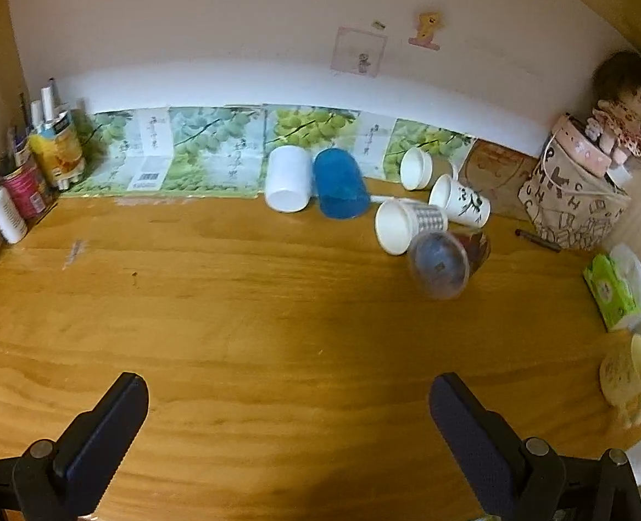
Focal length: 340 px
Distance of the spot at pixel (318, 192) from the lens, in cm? Somewhere near 45.7 cm.
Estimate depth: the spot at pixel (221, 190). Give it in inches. 19.0 in.
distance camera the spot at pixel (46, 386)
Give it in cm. That's 25.9 cm.
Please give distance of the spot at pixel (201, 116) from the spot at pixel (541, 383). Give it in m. About 0.634 m.
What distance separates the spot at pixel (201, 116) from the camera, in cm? I'd say 48.0 cm.
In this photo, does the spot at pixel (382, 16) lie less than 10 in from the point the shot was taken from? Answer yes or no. no
